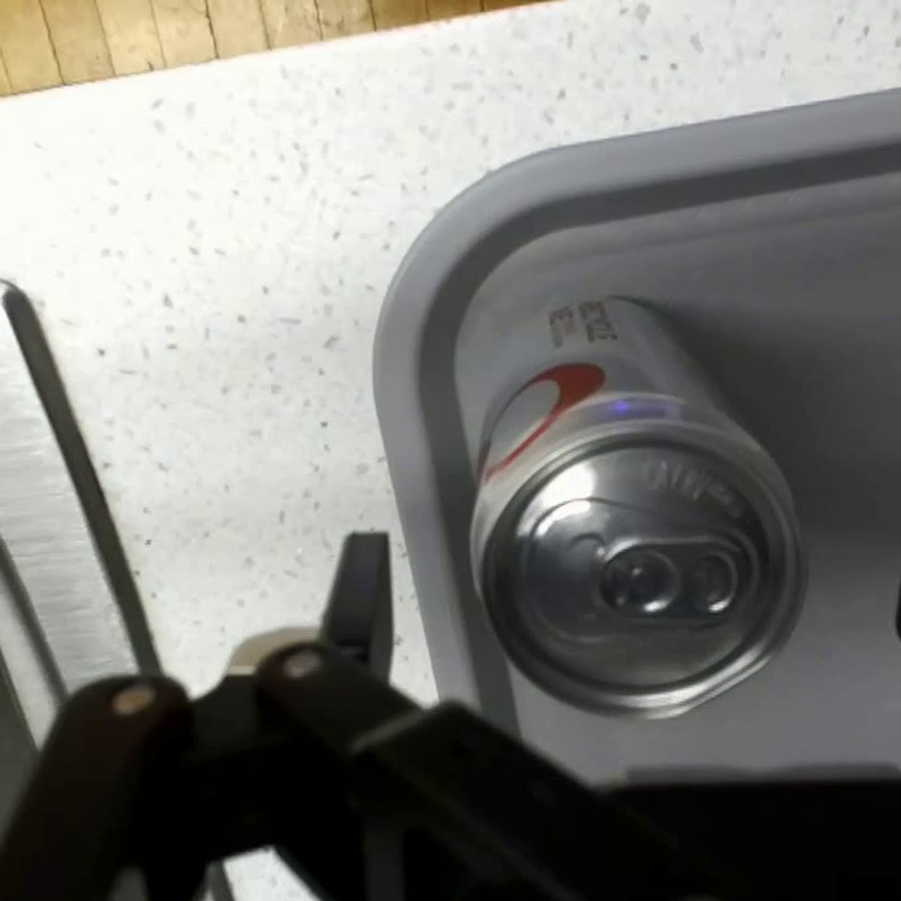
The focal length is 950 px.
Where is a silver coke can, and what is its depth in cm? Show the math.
Location: (636, 535)
Opposite edges: (470, 547), (779, 470)
Apparent size = sqrt((779 - 470)^2 + (547 - 470)^2) = 318 px
Physical size ≈ 5.3 cm
Distance from the camera = focal length * physical size / apparent size = 950 * 5.3 / 318 = 15.8 cm
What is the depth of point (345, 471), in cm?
26.9
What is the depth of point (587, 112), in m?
0.235
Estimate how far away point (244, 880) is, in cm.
32.3
